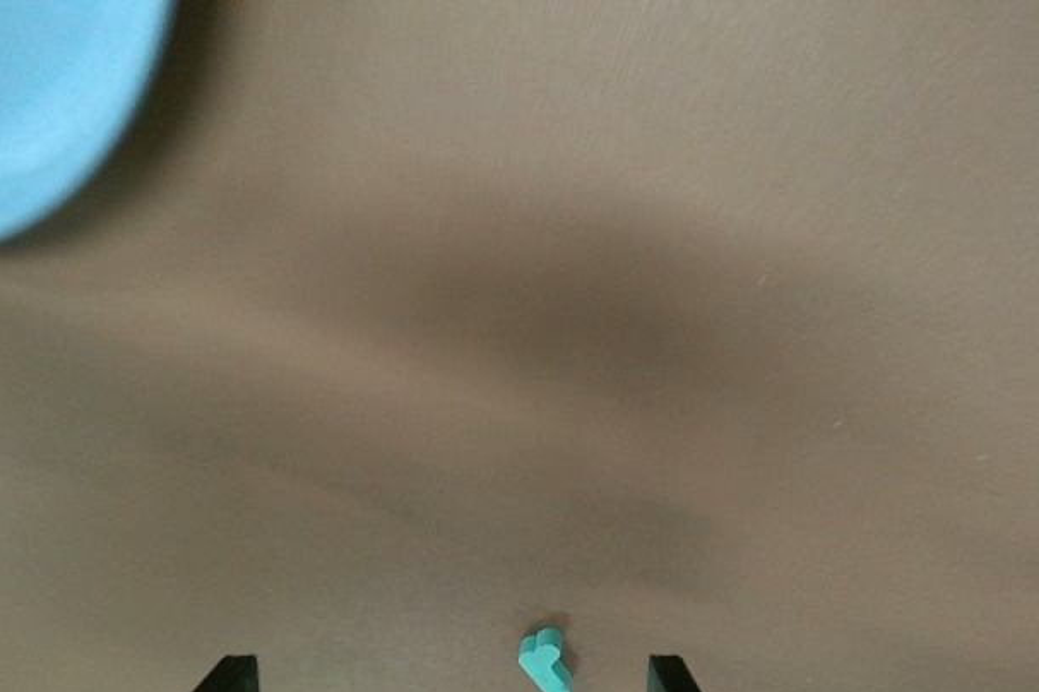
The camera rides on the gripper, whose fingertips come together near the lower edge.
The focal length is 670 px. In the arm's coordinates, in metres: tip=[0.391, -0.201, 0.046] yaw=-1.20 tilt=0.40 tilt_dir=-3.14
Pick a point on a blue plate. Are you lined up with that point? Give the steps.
Blue plate: pixel (55, 77)
Going straight down, the gripper lands at: (491, 530)
Error right in the picture ≈ -0.106 m
Error up in the picture ≈ 0.135 m
Picture right, in the arm's axes = (cos(yaw), sin(yaw)) = (cos(-1.20), sin(-1.20)) = (0.362, -0.932)
Picture up, in the arm's axes = (-sin(yaw), cos(yaw)) = (0.932, 0.362)
Move = error right × picture right + error up × picture up = -0.106 × (0.362, -0.932) + 0.135 × (0.932, 0.362) = (0.087, 0.148) m
Goal = tip + move = (0.391, -0.201) + (0.087, 0.148) = (0.478, -0.053) m
Length of the move = √(0.087² + 0.148²) = 0.172 m
Lined up (within 0.02 m)? 0.172 ≥ 0.02, so no
